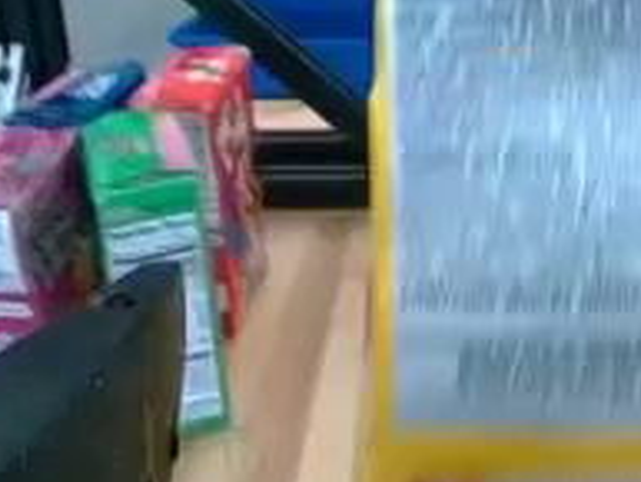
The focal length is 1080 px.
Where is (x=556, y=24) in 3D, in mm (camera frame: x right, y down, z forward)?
(25, -23, 111)

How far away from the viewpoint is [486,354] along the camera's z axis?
0.383ft

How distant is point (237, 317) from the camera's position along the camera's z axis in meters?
0.53

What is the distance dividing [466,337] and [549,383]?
0.01 metres

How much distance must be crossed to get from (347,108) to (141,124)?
185 millimetres

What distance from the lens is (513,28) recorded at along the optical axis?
4.41 inches

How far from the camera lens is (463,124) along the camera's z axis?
11.4 centimetres

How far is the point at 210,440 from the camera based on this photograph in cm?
46.2

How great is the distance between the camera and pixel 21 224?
405 millimetres

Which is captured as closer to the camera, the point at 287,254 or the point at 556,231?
the point at 556,231

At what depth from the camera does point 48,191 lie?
42.4cm

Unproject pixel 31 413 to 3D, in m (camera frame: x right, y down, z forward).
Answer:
(-0.019, 0.011, 0.073)

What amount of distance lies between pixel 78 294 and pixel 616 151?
0.37 metres

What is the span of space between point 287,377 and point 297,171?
0.572 feet

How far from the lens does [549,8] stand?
4.38 inches

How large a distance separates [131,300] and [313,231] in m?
0.52

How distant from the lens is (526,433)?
4.61 inches

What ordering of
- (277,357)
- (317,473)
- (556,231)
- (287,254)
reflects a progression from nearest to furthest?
(556,231) → (317,473) → (277,357) → (287,254)

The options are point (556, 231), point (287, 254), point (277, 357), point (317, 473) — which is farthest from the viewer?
point (287, 254)

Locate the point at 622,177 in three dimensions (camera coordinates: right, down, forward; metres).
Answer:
(0.032, -0.007, 0.113)

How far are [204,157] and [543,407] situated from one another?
0.36 metres

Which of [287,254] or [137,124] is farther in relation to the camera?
[287,254]
